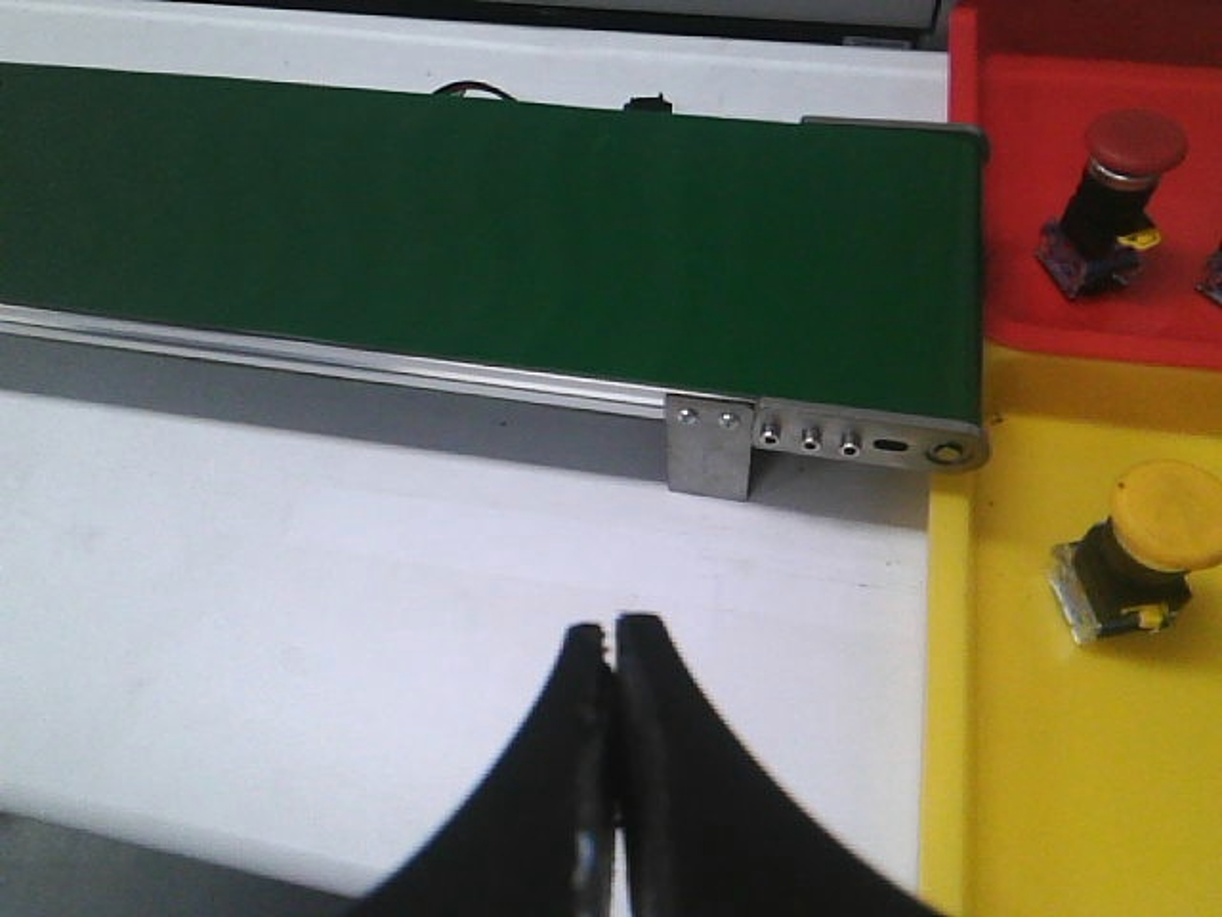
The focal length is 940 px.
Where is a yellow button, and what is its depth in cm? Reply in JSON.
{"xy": [1165, 501], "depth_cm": 29.4}
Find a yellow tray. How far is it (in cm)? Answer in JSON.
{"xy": [1072, 803], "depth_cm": 31.9}
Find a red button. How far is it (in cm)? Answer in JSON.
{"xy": [1135, 142], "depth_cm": 37.7}
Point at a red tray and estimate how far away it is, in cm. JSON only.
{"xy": [1037, 65], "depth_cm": 52.3}
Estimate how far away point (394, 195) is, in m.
0.41
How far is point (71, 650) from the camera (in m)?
0.38
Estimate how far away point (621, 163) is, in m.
0.41
